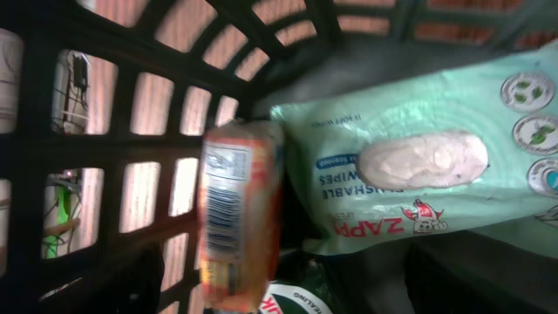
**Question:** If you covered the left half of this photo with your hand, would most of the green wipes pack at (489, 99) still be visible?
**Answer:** yes

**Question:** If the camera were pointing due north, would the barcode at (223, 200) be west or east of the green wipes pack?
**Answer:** west

